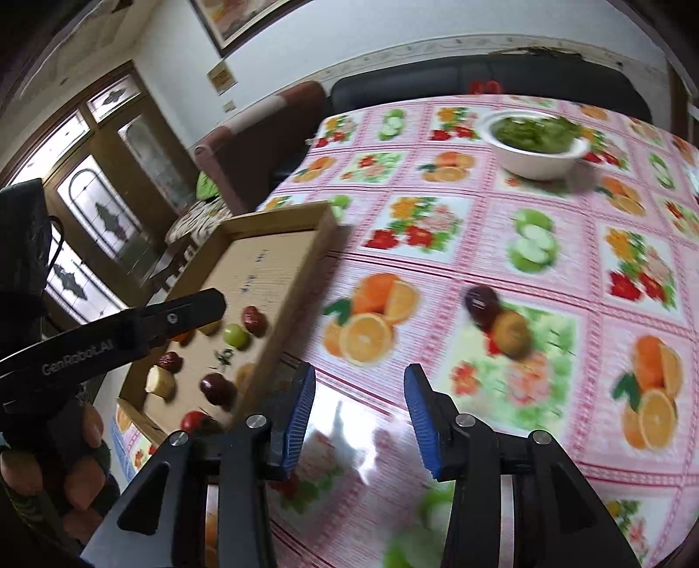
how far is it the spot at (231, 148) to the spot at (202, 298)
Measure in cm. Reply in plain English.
In the real scene, the spot at (231, 148) and the spot at (202, 298) are separated by 131.4 centimeters, point to point.
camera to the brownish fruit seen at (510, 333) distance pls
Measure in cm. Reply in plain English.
In camera coordinates, the brownish fruit seen at (510, 333) has a depth of 14.8 centimeters.
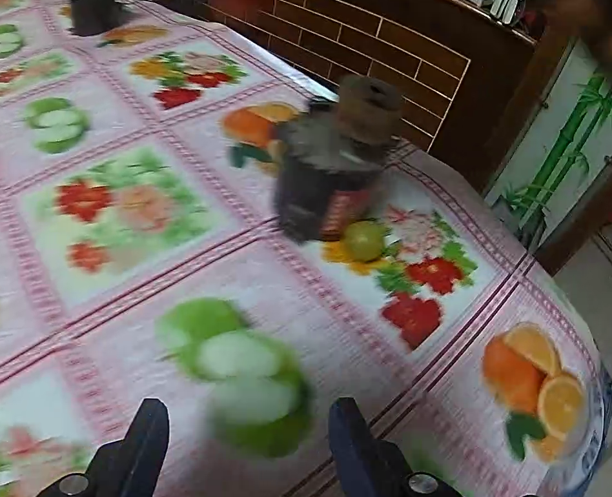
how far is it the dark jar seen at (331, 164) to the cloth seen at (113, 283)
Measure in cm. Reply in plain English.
In the real scene, the dark jar seen at (331, 164) and the cloth seen at (113, 283) are separated by 12.3 centimeters, point to point.
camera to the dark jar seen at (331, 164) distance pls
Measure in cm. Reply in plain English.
In camera coordinates, the dark jar seen at (331, 164) has a depth of 19.2 centimeters.
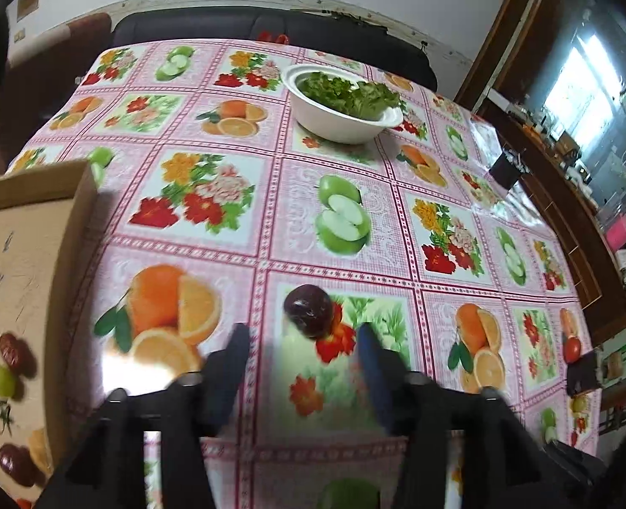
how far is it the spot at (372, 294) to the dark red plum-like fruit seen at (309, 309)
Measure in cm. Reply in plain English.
In the real scene, the spot at (372, 294) and the dark red plum-like fruit seen at (309, 309) are separated by 6.0 centimeters, point to point.
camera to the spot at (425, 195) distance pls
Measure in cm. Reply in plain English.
In camera coordinates, the spot at (425, 195) has a depth of 27.1 centimeters.
